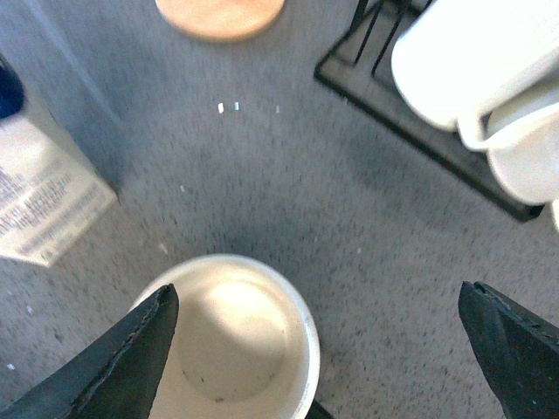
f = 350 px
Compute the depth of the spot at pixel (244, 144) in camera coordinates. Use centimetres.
~30.2 cm
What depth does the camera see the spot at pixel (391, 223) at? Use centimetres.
~28.8 cm
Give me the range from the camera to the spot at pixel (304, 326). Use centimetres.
~17.4 cm
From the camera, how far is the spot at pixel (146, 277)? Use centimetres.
~26.0 cm
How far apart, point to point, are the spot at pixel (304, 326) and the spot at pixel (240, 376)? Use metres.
~0.097 m
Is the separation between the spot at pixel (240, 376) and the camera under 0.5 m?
Yes
